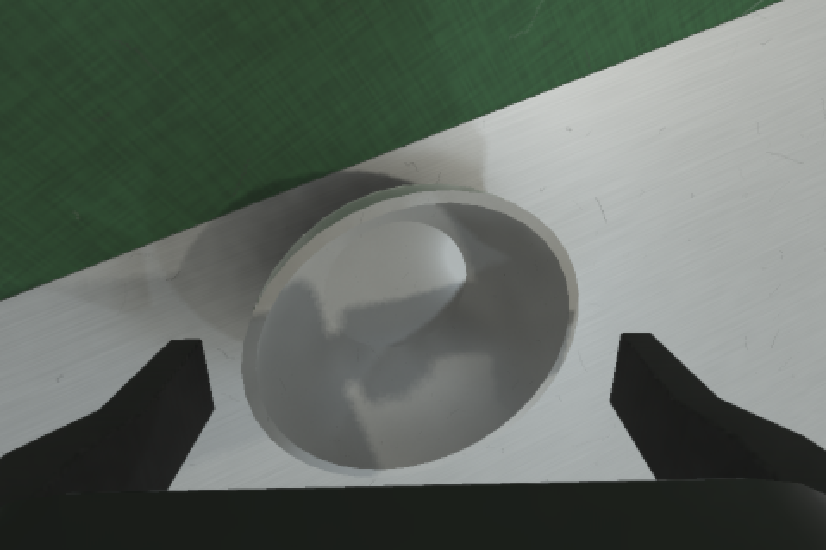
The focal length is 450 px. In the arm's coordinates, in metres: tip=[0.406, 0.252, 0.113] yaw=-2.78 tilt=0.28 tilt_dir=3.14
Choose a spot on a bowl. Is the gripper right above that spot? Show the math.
Bowl: pixel (409, 330)
Where the gripper would land: (384, 295)
Error right in the picture ≈ 0.008 m
Error up in the picture ≈ -0.016 m
Picture right, in the arm's axes = (cos(yaw), sin(yaw)) = (cos(-2.78), sin(-2.78)) = (-0.935, -0.354)
Picture up, in the arm's axes = (-sin(yaw), cos(yaw)) = (0.354, -0.935)
Move = error right × picture right + error up × picture up = 0.008 × (-0.935, -0.354) + (-0.016) × (0.354, -0.935) = (-0.013, 0.012) m
Goal = tip + move = (0.406, 0.252) + (-0.013, 0.012) = (0.393, 0.264) m
Length of the move = √((-0.013)² + 0.012²) = 0.018 m
Lined up (within 0.02 m)? 0.018 < 0.02, so yes
